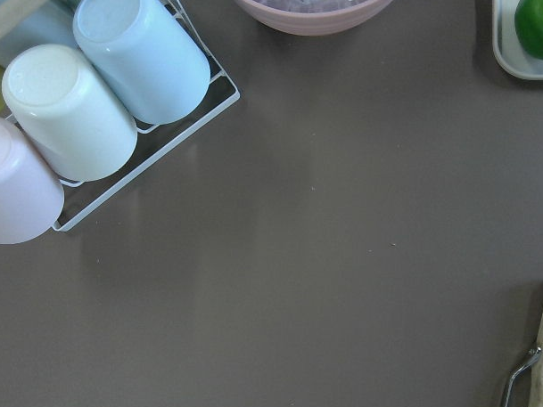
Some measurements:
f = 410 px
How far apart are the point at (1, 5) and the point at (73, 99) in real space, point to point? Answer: 68mm
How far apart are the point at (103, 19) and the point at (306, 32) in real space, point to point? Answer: 171mm
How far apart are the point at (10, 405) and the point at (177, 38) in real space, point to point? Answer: 385mm
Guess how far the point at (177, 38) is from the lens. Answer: 280mm
